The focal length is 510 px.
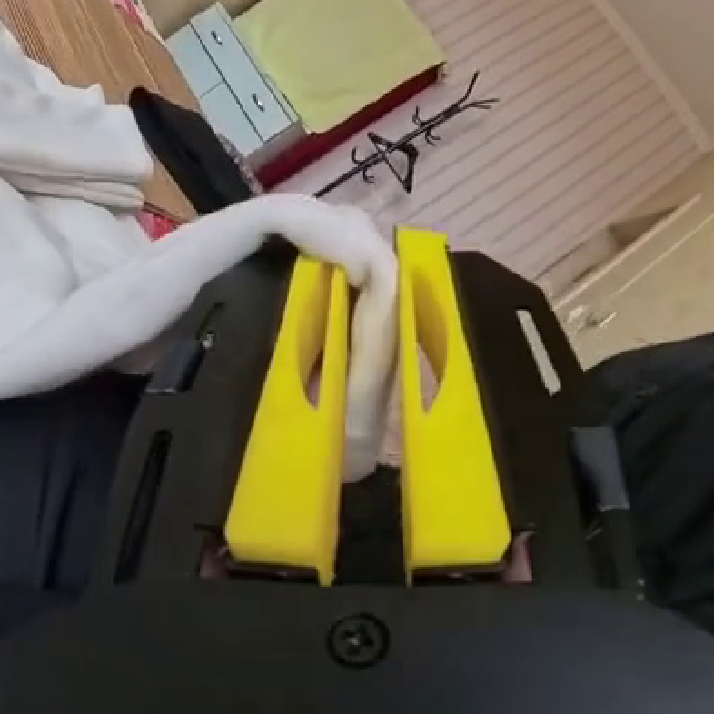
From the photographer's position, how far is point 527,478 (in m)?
0.075

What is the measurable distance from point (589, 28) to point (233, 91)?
8.927ft

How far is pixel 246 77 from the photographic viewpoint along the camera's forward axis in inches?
107.74

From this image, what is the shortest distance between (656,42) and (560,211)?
155.5 cm

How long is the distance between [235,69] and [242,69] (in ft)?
0.152

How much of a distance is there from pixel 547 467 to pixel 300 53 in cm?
336.9

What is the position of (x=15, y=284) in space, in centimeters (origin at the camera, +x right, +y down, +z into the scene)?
(-22.1, -3.6, 28.8)

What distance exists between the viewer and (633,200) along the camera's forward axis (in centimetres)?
325.7

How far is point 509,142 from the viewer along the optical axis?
322.8cm

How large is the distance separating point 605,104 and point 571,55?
1.493 ft

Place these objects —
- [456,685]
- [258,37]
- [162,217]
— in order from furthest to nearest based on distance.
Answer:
[258,37]
[162,217]
[456,685]

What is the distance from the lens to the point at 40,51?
66.9 cm

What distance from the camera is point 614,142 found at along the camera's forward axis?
3208 millimetres

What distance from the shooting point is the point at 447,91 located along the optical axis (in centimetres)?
316.7

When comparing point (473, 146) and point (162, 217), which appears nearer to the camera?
point (162, 217)

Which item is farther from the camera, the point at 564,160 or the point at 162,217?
the point at 564,160

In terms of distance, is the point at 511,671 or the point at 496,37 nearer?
the point at 511,671

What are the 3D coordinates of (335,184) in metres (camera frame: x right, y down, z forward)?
(-0.149, -1.114, 3.202)

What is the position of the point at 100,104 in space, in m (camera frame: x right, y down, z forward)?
(-0.373, -0.340, 0.616)

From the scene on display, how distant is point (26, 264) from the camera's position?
30.6 cm

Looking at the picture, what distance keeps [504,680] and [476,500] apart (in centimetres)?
2.8

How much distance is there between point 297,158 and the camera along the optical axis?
3.135 meters

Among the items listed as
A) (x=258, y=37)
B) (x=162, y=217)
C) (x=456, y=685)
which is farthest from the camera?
(x=258, y=37)
